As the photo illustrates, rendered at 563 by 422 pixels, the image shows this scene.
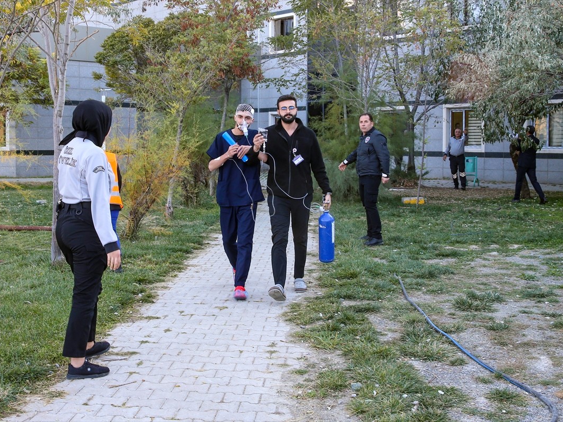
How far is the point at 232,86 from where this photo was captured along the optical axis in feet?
58.6

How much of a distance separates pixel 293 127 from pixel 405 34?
9.83 metres

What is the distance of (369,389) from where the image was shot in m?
3.91

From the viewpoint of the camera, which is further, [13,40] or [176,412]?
[13,40]

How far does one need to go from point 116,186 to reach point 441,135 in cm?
1933

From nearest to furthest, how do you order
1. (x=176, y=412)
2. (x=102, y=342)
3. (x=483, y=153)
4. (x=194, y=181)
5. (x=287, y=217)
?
(x=176, y=412)
(x=102, y=342)
(x=287, y=217)
(x=194, y=181)
(x=483, y=153)

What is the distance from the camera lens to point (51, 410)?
3.63 meters

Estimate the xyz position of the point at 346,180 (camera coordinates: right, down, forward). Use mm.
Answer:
(1530, -710, 15031)

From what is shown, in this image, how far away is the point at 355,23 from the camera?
48.5 ft

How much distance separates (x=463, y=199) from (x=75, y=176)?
13769mm

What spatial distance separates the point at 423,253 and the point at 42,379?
5848 millimetres

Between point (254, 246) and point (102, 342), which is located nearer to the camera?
point (102, 342)

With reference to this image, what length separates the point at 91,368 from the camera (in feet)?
13.6

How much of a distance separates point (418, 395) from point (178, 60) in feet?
30.2

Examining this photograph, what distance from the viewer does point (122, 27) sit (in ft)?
30.6

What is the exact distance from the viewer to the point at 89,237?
13.3 ft

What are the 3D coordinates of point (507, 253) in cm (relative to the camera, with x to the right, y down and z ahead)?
(306, 58, 870)

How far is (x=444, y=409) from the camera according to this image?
3671 mm

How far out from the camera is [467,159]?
22281 millimetres

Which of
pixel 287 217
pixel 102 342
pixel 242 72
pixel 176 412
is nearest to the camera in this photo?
pixel 176 412

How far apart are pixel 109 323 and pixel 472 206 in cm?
1100

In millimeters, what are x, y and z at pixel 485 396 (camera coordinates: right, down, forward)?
(1227, 1118, 3871)

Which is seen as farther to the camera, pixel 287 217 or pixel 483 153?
pixel 483 153
